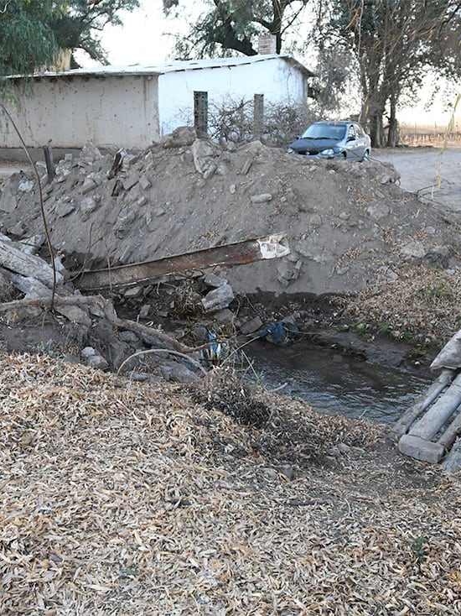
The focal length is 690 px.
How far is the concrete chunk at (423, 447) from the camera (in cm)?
504.7
